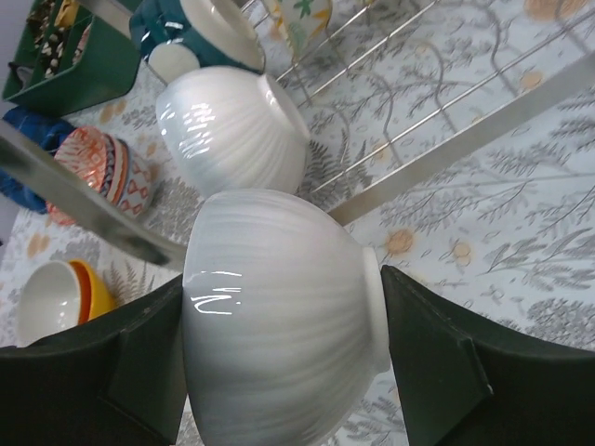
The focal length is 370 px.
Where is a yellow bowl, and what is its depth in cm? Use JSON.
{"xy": [102, 301], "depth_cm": 41.6}
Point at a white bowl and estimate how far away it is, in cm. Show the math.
Position in the image: (284, 311)
Edge pixels: (182, 317), (385, 317)
Apparent size = 385 - 182 = 203 px
Actual size ≈ 6.9 cm
Depth = focal length * actual size / apparent size = 370 * 6.9 / 203 = 12.6 cm
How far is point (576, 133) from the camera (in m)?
0.233
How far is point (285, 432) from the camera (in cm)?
11.6
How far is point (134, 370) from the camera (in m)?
0.081
